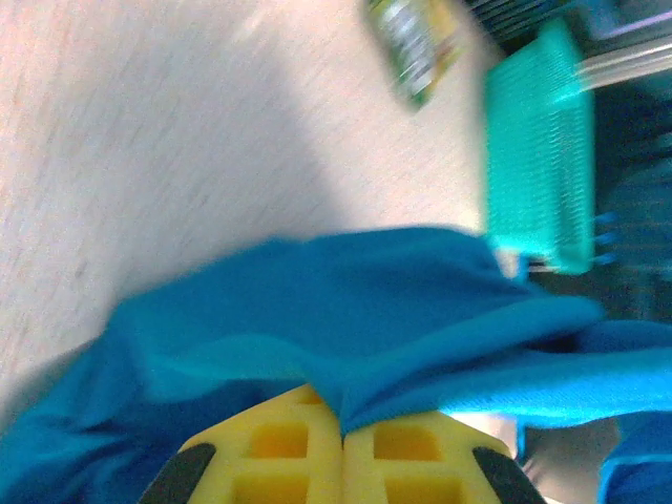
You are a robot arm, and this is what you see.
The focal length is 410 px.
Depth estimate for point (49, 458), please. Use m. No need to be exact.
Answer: 0.20 meters
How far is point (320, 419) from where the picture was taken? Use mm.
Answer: 71 millimeters
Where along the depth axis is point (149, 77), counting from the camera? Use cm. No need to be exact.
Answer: 25 centimeters
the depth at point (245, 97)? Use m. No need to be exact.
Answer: 0.31 meters
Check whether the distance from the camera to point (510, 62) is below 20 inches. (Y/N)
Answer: N
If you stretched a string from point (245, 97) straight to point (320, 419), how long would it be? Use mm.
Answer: 285 millimeters
